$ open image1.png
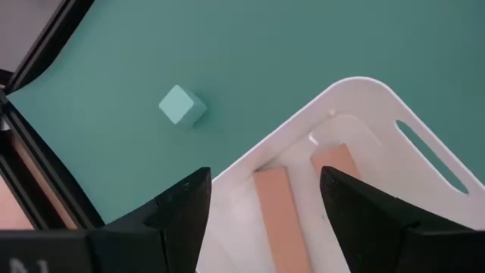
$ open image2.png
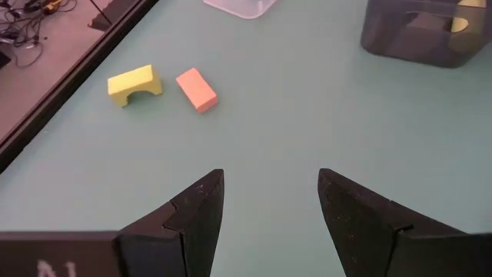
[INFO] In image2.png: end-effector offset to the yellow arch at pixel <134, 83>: 6.1in left, 0.7in up, 8.7in forward
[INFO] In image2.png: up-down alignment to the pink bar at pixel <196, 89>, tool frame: 0.4in up
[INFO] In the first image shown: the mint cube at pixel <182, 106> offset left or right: 2.8in left
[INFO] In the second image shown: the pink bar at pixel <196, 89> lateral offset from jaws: 3.0in left
